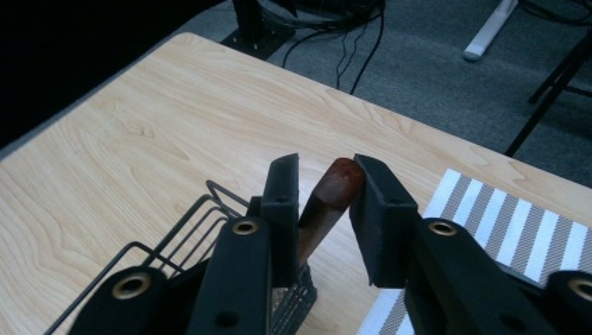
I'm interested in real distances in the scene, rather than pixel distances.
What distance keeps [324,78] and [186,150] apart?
1.03m

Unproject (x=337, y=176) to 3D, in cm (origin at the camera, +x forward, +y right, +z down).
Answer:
(8.8, 1.2, 0.3)

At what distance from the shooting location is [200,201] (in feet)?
0.63

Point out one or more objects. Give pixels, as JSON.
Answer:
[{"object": "rack", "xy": [182, 231]}]

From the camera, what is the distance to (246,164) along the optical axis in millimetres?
365

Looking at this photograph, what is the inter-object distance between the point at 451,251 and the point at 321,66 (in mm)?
1389

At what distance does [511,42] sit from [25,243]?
168.8 centimetres

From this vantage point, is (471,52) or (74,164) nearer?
(74,164)

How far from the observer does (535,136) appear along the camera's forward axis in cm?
103.6

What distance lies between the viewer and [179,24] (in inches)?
55.12

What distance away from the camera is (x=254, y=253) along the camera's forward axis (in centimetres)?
6.2

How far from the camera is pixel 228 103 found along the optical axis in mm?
428

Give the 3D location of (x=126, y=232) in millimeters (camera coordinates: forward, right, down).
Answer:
(333, -186, 72)

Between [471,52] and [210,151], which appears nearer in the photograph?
[210,151]

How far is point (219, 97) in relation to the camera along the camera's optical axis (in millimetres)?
439

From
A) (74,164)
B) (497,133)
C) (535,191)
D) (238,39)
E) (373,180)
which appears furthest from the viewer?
(238,39)

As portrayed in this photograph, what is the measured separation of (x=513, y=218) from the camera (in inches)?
11.43

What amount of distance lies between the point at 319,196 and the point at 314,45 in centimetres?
148.7
